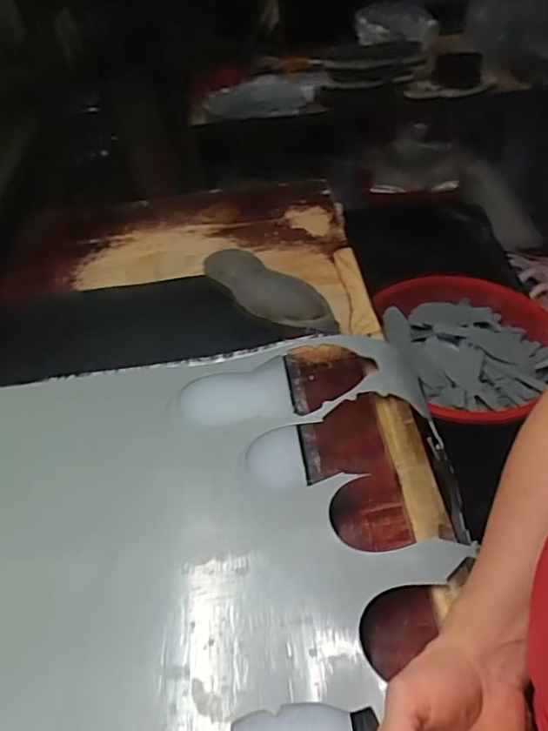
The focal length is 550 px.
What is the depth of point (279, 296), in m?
0.700
